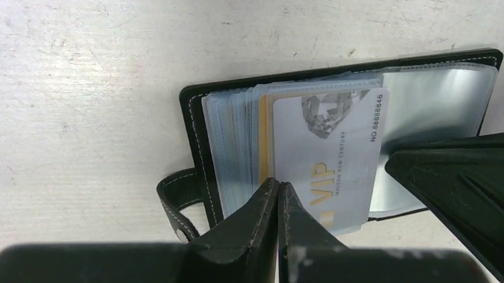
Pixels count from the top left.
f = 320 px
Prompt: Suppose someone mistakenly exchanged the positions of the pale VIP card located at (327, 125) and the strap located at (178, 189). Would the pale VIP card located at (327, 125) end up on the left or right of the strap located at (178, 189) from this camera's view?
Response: left

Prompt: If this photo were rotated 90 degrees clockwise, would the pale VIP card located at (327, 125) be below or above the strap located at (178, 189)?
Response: below

